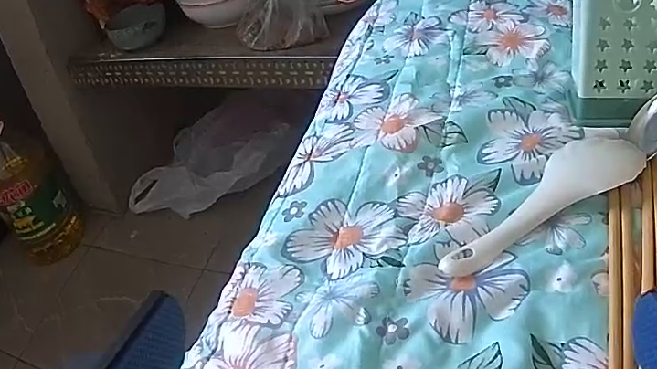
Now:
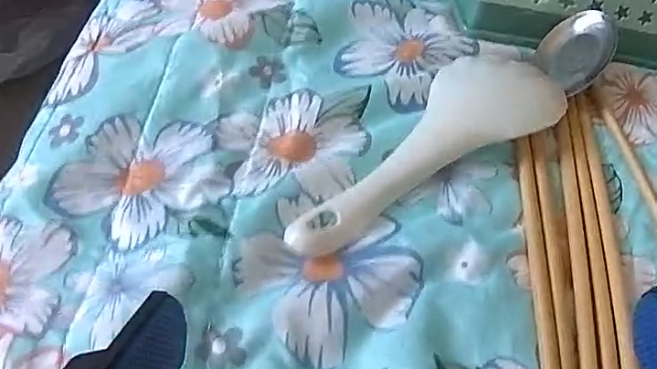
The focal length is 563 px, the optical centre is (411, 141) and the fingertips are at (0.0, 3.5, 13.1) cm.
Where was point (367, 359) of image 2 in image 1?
[487, 337]
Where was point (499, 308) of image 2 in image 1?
[581, 307]
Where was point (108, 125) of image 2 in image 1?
[323, 206]
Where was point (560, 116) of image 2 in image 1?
[638, 174]
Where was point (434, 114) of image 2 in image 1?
[545, 183]
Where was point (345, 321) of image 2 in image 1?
[474, 315]
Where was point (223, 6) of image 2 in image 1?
[397, 124]
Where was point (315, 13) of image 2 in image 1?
[462, 123]
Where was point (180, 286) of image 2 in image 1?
[368, 294]
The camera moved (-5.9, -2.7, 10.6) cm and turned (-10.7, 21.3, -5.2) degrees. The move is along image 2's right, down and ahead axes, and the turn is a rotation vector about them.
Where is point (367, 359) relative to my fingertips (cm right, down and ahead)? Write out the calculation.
Same point in image 1: (487, 337)
Lens distortion: small
Without the rotation = (487, 337) rotated by (10.7, -21.3, 5.2) degrees = (262, 224)
Parallax in y = 224 - 359 = -135 px
Pixels from centre = 224 - 141 = 83 px
Depth = (focal length · move down - pixels from centre · move ahead) / parallax = (563 · (-2.7) - 83 · 10.6) / (-135) = (-1520.1 - 879.8) / (-135) = -2399.9 / (-135) = 17.8 cm
Right of the camera ≈ -1.5 cm
Down from the camera ≈ 7.3 cm
From the fingertips = (right, down, depth) - fingertips = (-1.5, 7.3, 17.8) - (0.0, 3.5, 13.1) = (-1.5, 3.8, 4.7) cm
Between the fingers? no
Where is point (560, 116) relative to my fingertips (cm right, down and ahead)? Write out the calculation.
Same point in image 1: (638, 174)
Lens distortion: too large to triangulate
Estimated depth ≈ 26.1 cm
Right of the camera ≈ 7.1 cm
Down from the camera ≈ -1.2 cm
From the fingertips = (right, down, depth) - fingertips = (7.1, -1.2, 26.1) - (0.0, 3.5, 13.1) = (7.1, -4.7, 13.0) cm
Between the fingers? no
